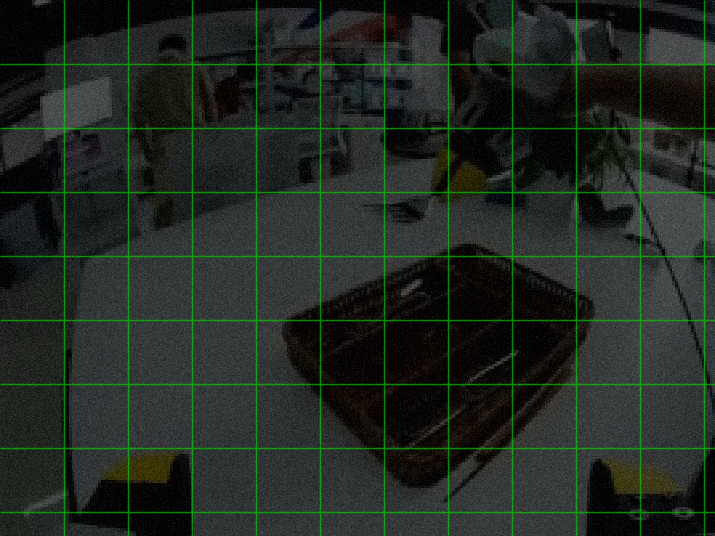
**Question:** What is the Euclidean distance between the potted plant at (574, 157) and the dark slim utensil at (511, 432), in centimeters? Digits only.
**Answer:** 65.2

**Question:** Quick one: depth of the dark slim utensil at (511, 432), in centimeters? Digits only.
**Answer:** 31.7

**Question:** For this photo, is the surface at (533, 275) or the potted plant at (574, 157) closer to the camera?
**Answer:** surface at (533, 275)

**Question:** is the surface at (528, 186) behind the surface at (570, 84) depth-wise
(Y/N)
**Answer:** Y

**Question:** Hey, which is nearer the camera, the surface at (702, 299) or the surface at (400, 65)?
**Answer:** surface at (702, 299)

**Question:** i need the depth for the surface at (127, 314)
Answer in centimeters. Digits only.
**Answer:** 53.4

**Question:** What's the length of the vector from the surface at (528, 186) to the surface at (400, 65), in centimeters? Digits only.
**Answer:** 503.6

